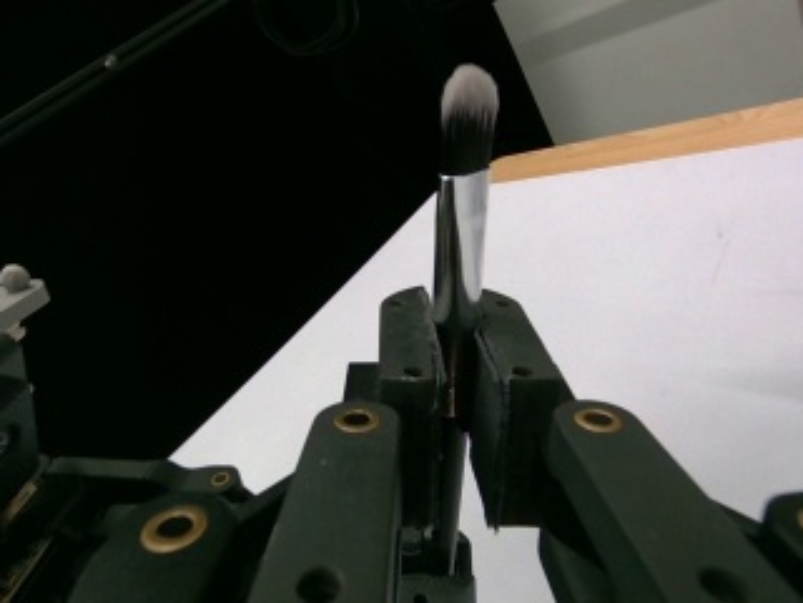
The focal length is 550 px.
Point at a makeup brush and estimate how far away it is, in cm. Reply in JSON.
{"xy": [470, 94], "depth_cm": 7.8}
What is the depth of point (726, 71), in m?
1.297
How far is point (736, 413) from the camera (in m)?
0.231
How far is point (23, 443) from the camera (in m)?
0.124
